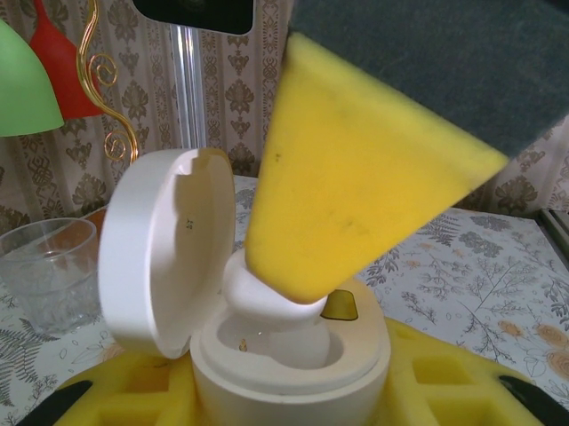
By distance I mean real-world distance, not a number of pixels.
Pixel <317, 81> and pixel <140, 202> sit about 3.1 cm from each other.
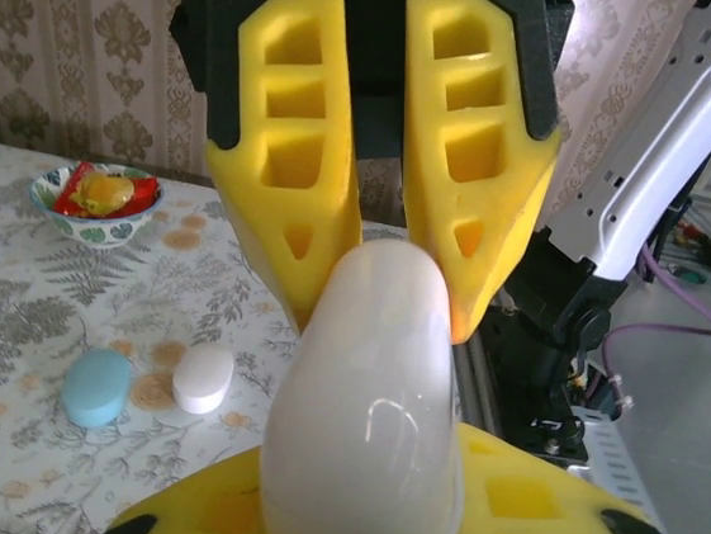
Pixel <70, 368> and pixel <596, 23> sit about 67.5 cm from each other.
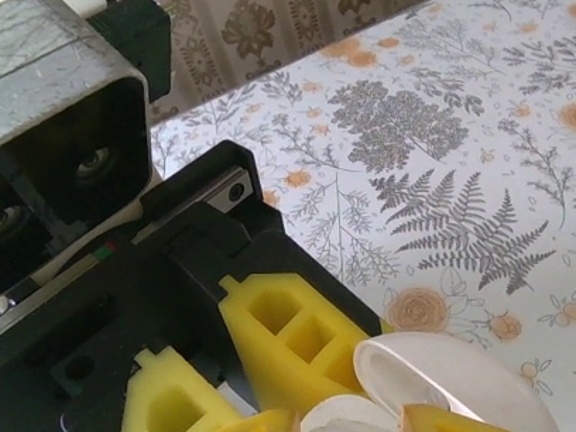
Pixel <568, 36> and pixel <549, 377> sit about 37.9 cm from each other.
